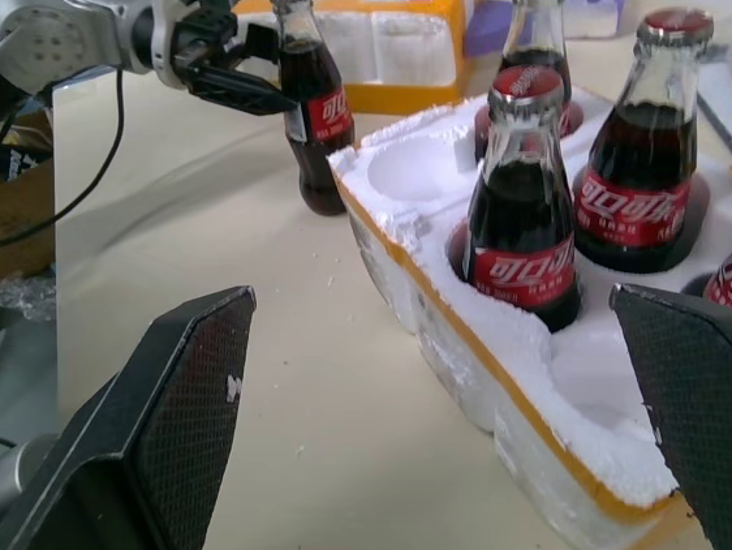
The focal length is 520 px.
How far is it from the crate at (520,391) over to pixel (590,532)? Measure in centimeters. 7.3 cm
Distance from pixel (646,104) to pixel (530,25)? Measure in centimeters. 10.5 cm
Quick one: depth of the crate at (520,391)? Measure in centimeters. 19.2 cm
